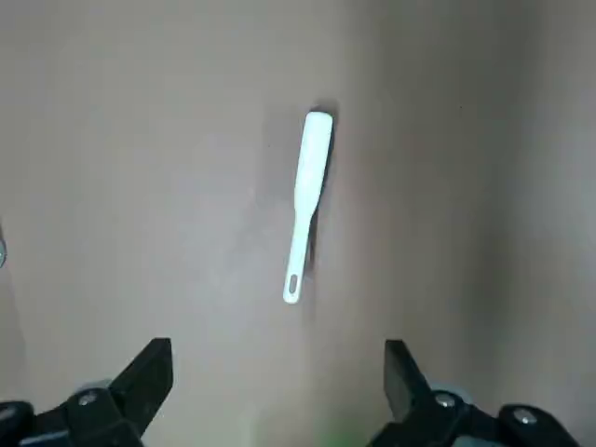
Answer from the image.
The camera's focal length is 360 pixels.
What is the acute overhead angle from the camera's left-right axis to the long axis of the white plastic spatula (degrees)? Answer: 81°.
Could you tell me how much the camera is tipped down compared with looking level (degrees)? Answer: 80°.
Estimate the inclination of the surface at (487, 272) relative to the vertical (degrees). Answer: 90°.
